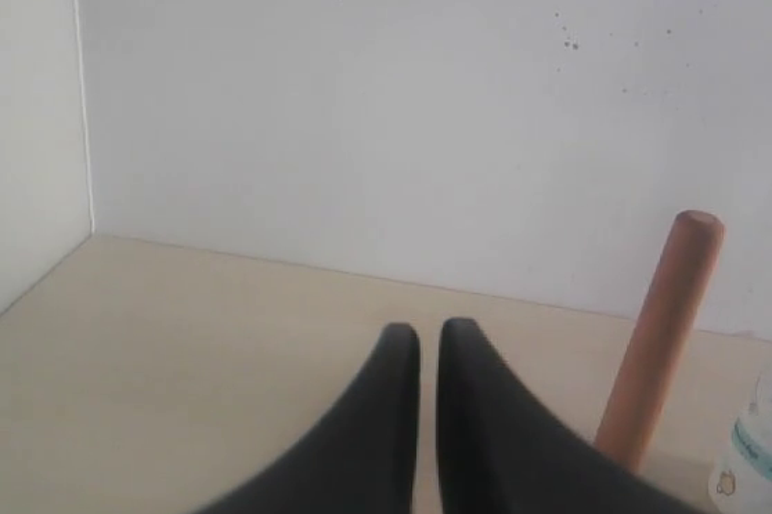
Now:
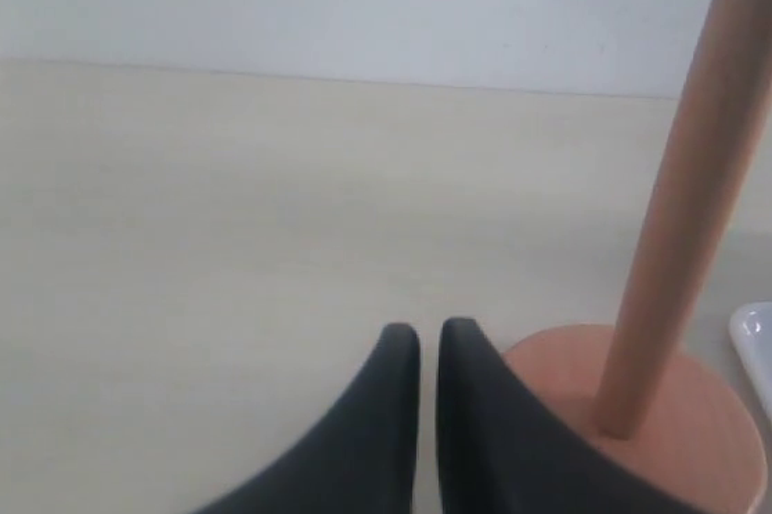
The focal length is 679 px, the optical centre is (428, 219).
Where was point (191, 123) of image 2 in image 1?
[250, 312]
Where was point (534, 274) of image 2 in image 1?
hidden
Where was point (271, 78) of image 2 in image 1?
[312, 269]
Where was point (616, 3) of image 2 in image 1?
[586, 246]
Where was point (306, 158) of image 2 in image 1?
[339, 354]
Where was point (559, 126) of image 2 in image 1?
[536, 338]
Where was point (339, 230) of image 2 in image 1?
hidden
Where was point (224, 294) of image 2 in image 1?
hidden
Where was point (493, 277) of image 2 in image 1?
hidden
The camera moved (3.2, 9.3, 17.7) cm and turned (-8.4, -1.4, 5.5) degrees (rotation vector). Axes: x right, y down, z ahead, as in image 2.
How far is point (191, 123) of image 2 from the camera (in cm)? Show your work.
Match in image 1: (250, 312)
Lens distortion: small
Without the rotation = (250, 312) rotated by (8.4, 1.4, -5.5) degrees = (274, 227)
Shift in y = 227 − 123 = 104 px
Pixels from centre = 227 − 219 = 8 px
Depth = (focal length × move down − pixels from centre × move ahead) ÷ shift = (679 × 9.3 − 8 × 17.7) ÷ 104 = (6314.7 − 141.6) ÷ 104 = 6173.1 ÷ 104 = 59.4 cm
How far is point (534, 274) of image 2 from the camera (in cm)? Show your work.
Match in image 1: hidden, so can't triangulate
Estimated depth ≈ 43.6 cm
